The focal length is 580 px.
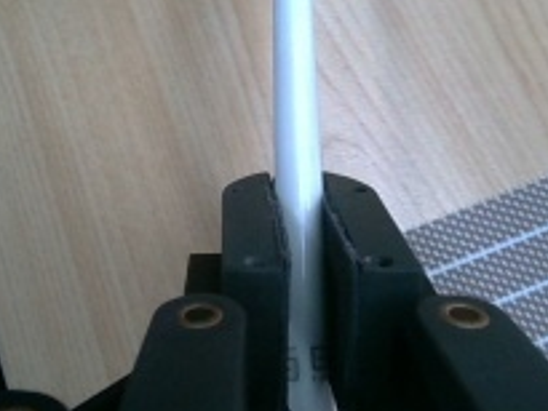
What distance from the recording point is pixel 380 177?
0.513 feet

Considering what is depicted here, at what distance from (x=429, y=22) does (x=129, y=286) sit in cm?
11.1

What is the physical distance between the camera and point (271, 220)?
0.297ft

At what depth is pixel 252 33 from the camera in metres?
0.163

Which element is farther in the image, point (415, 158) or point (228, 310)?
point (415, 158)

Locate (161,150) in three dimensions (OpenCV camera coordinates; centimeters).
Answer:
(-3.0, -1.5, 15.4)

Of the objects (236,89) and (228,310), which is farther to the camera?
(236,89)

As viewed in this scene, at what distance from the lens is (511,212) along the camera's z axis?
0.156 m

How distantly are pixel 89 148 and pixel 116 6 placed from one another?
0.139ft

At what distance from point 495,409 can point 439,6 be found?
0.138 meters

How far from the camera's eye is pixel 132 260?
0.148 m

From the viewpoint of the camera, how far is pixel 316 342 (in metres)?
0.088

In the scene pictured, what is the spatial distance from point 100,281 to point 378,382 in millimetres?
89

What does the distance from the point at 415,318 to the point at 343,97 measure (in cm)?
9.8

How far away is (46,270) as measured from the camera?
14.6 cm

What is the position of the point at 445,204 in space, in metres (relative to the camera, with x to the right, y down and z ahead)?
(0.045, 0.000, 0.156)

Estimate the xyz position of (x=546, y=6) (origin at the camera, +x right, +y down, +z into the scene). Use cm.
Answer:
(7.8, -5.8, 17.0)

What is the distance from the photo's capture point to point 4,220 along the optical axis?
0.484 ft

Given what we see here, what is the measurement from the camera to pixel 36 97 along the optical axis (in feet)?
0.507

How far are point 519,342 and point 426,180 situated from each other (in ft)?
0.307
